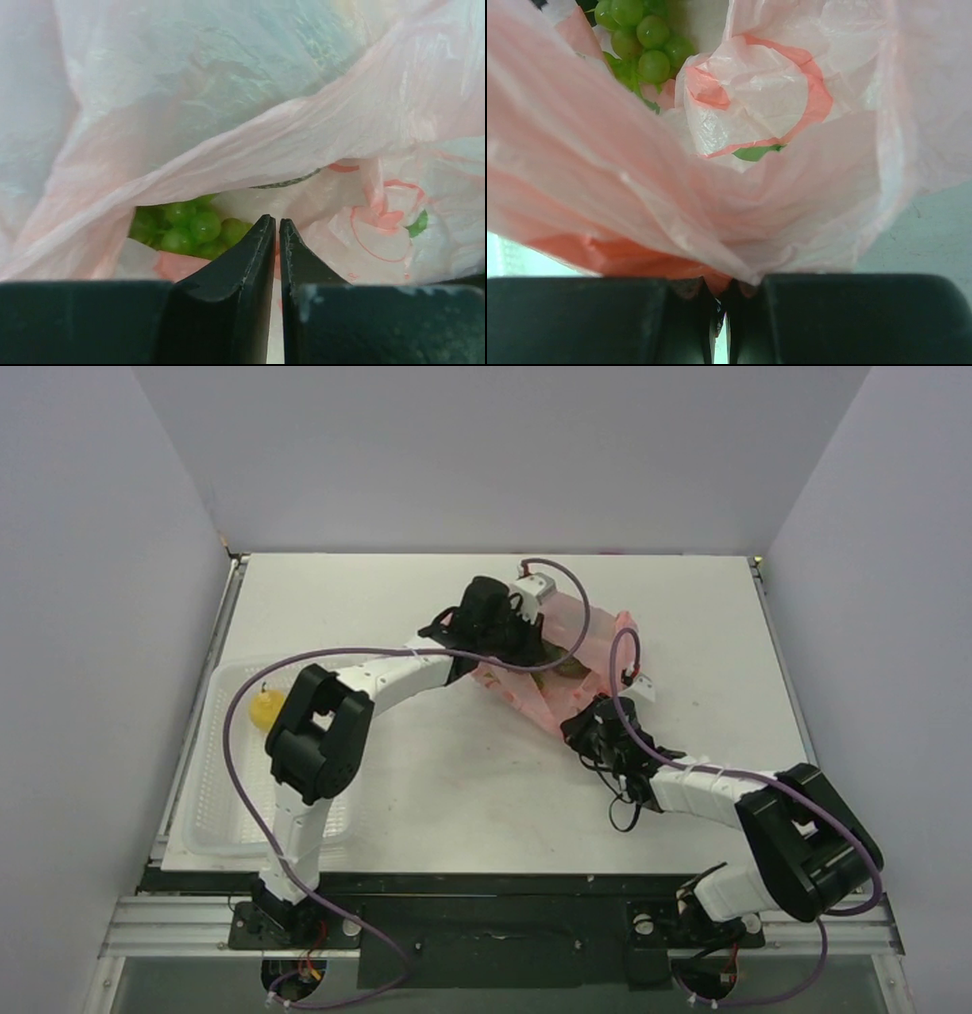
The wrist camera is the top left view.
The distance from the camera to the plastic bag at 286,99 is 13.1 cm.
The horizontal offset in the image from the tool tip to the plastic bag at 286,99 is 0.4 cm right.
